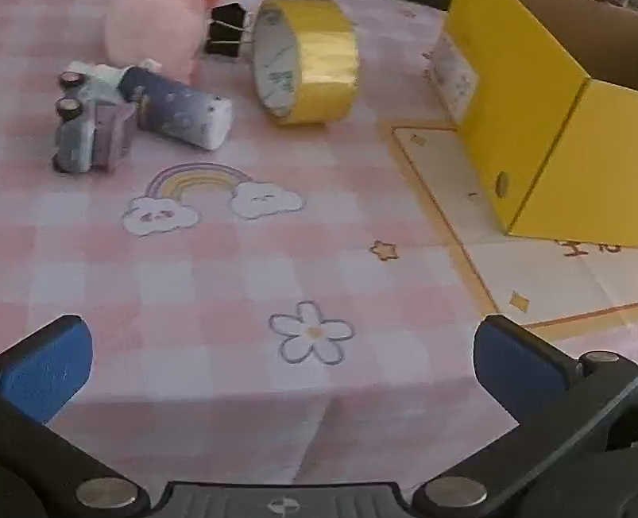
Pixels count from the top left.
Query: Camera distance of the black binder clip near (227, 33)?
Result: 438 mm.
Query: Camera distance of the spot at (249, 81)?
Result: 432 mm.
Query: Camera distance of the purple-and-white tube near (179, 109)?
Result: 339 mm.
Query: Camera distance of the small toy car near (88, 133)?
Result: 294 mm.
Query: Camera distance of the open yellow cardboard box near (612, 129)?
Result: 313 mm.
